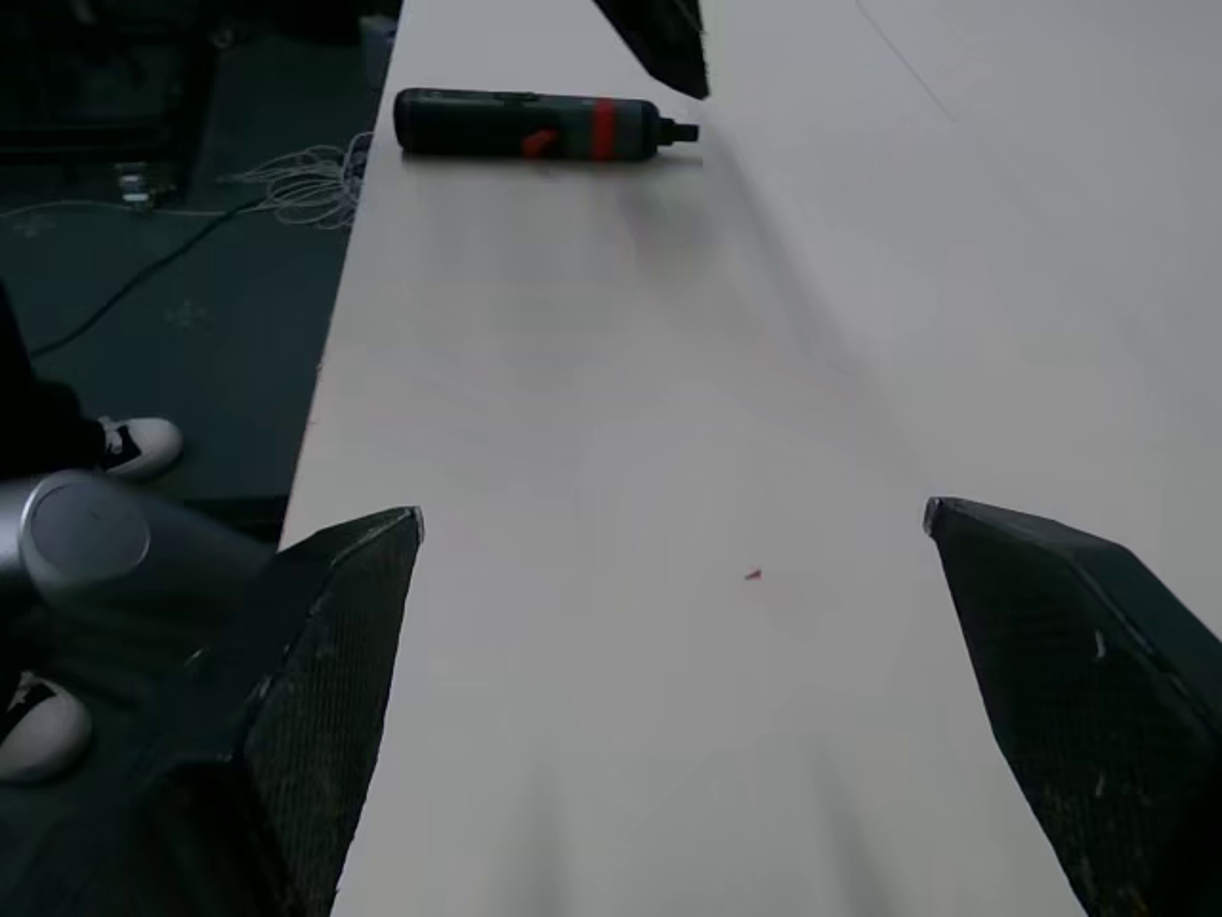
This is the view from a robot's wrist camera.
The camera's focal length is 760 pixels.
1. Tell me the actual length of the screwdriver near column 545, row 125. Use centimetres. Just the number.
16.9
